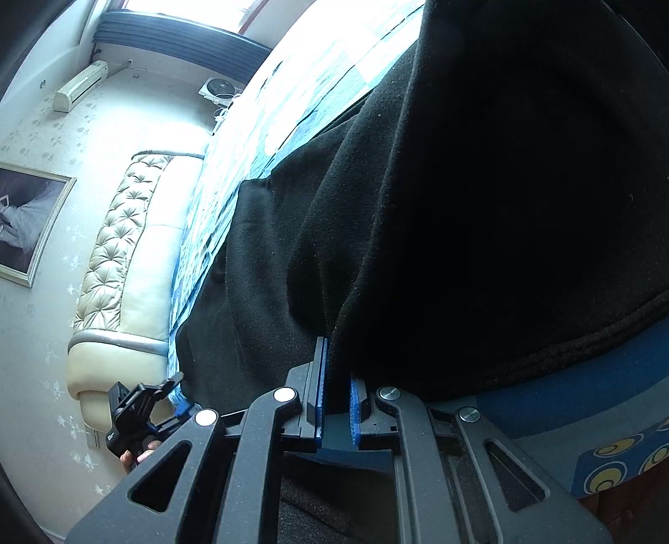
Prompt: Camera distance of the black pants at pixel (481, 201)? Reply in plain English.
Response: The camera depth at the black pants at pixel (481, 201) is 80mm.

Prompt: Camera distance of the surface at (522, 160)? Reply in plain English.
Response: The camera depth at the surface at (522, 160) is 68mm.

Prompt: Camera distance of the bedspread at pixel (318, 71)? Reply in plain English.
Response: The camera depth at the bedspread at pixel (318, 71) is 270mm.

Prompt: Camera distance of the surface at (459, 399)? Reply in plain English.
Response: The camera depth at the surface at (459, 399) is 84mm.

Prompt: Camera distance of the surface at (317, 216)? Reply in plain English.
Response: The camera depth at the surface at (317, 216) is 127mm.

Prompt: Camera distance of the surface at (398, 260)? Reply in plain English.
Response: The camera depth at the surface at (398, 260) is 84mm.

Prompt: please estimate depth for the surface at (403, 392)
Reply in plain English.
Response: The picture puts the surface at (403, 392) at a depth of 79mm.

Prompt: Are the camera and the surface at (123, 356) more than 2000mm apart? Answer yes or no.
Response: No

